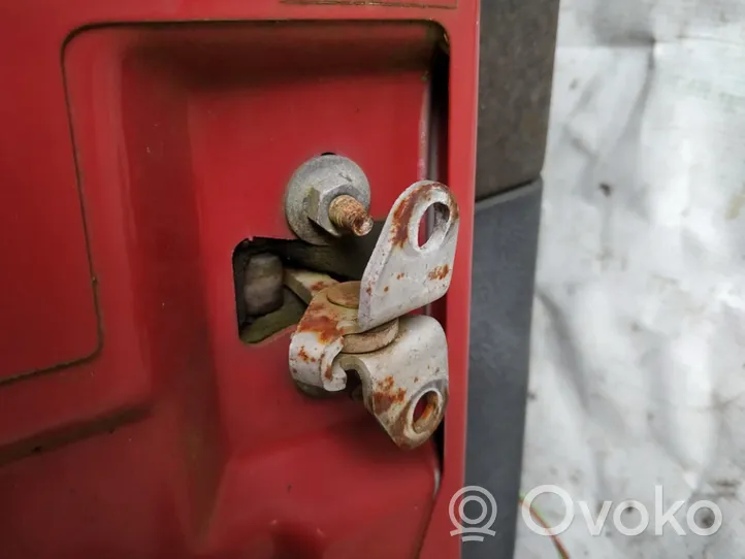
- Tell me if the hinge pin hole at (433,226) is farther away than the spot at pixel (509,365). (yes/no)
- no
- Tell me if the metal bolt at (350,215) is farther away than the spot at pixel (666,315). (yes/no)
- no
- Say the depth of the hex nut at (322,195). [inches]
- 10.3 in
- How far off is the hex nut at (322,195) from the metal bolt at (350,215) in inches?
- 0.4 in
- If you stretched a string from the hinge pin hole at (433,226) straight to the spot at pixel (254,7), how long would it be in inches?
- 2.6 in
